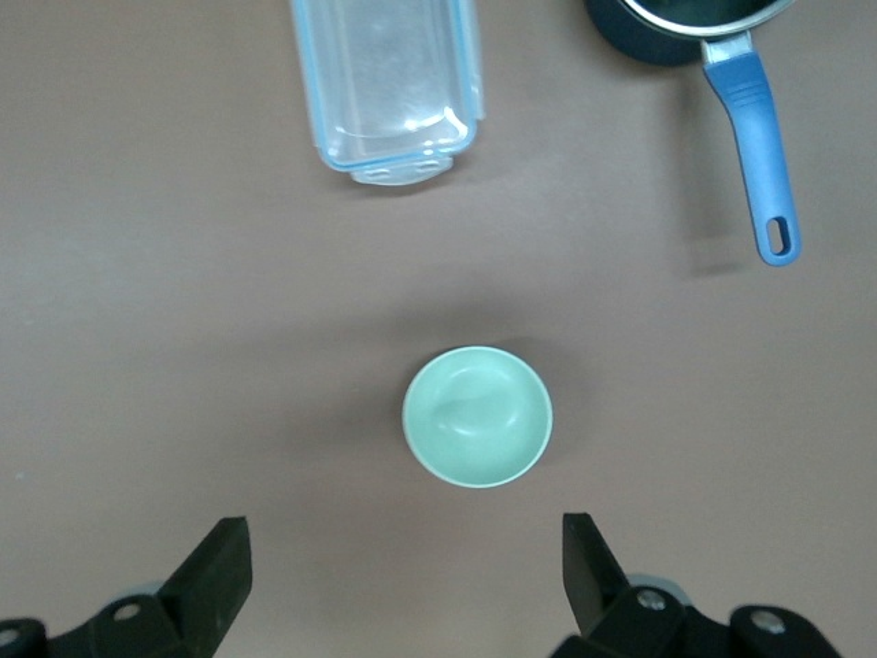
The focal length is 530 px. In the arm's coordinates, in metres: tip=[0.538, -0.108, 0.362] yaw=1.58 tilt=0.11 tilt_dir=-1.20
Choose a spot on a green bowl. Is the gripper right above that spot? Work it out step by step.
Green bowl: at (476, 410)
Going straight down, the gripper lands at: (465, 334)
Error right in the picture ≈ 0.010 m
Error up in the picture ≈ -0.075 m
Picture right, in the arm's axes = (cos(yaw), sin(yaw)) = (cos(1.58), sin(1.58)) = (-0.009, 1.000)
Picture up, in the arm's axes = (-sin(yaw), cos(yaw)) = (-1.000, -0.009)
Move = error right × picture right + error up × picture up = 0.010 × (-0.009, 1.000) + (-0.075) × (-1.000, -0.009) = (0.075, 0.011) m
Goal = tip + move = (0.538, -0.108) + (0.075, 0.011) = (0.613, -0.097) m
Length of the move = √(0.075² + 0.011²) = 0.076 m
Lined up (within 0.02 m)? 0.076 ≥ 0.02, so no
